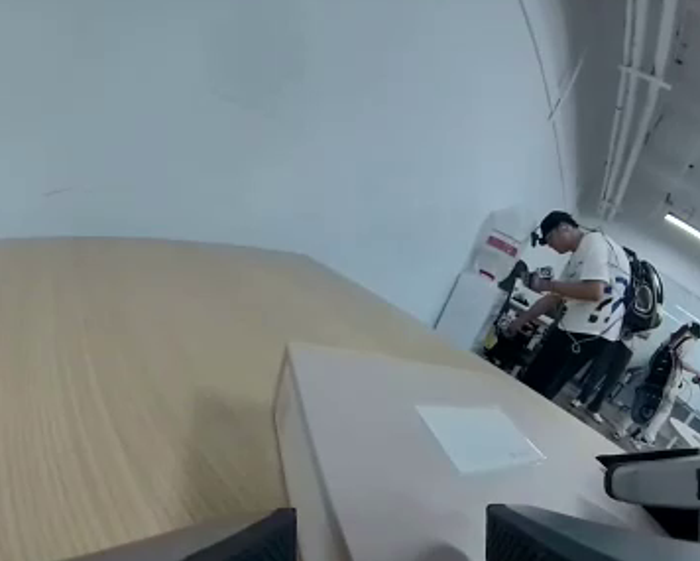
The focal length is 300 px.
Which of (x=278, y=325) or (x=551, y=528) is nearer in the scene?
(x=551, y=528)

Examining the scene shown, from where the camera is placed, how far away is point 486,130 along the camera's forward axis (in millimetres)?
1247

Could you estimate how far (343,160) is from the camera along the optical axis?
2.665ft

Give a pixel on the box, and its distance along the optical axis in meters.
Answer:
[408, 512], 0.087 meters

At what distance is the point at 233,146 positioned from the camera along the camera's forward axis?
0.600m

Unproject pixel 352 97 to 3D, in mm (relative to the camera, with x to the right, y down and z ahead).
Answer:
(-2, -468, 745)

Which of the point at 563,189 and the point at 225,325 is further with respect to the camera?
the point at 563,189

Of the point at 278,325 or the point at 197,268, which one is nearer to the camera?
the point at 278,325

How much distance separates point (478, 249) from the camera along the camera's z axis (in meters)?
1.707

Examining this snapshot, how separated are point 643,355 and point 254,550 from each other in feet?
18.535

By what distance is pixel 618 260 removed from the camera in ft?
3.692

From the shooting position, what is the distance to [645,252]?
11.331ft

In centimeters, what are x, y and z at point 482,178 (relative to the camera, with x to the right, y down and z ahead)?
(63.5, -53.3, 141.2)

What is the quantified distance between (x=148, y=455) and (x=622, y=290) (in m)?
1.688

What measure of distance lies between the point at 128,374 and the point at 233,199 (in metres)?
0.522

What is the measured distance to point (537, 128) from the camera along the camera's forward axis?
5.393 ft

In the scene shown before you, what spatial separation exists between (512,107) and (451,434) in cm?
168.5

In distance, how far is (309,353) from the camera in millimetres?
186
